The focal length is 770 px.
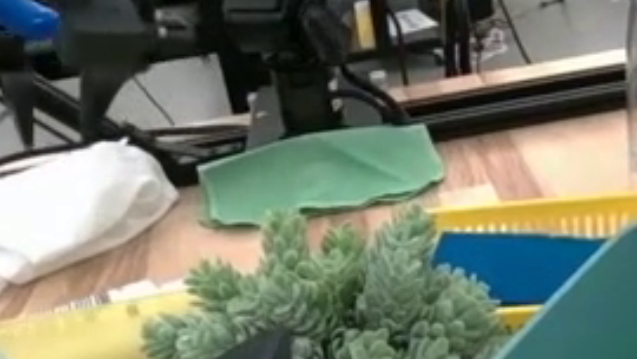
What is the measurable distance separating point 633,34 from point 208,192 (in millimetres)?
366

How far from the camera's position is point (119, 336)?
1.422ft

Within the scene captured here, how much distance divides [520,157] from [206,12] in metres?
0.64

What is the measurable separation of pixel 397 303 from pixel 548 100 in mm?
515

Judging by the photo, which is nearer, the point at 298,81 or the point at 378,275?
the point at 378,275

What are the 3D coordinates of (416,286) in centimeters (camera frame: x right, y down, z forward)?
(3.3, 3.5, 24.9)

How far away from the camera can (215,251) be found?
589mm

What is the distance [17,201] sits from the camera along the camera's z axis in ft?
2.05

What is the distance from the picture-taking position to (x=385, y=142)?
2.177 ft

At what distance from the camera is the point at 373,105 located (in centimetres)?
72.7

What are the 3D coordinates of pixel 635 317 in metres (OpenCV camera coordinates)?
(0.118, 0.051, 0.270)

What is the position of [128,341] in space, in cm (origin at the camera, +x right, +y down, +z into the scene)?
(-10.3, 9.0, 43.4)

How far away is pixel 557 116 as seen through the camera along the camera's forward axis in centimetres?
70.2

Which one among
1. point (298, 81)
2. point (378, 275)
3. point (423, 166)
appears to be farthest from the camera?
point (298, 81)

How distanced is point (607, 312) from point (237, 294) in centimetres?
13.0

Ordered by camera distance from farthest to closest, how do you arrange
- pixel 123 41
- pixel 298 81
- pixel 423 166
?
pixel 298 81 → pixel 423 166 → pixel 123 41

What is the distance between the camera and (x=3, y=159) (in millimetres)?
866

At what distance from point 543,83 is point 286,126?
258 mm

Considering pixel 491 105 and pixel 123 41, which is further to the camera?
pixel 491 105

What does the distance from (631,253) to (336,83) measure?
474 mm

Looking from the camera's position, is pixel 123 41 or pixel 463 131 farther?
pixel 463 131

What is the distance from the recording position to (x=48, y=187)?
2.065 ft

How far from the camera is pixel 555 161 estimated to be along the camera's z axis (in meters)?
0.62
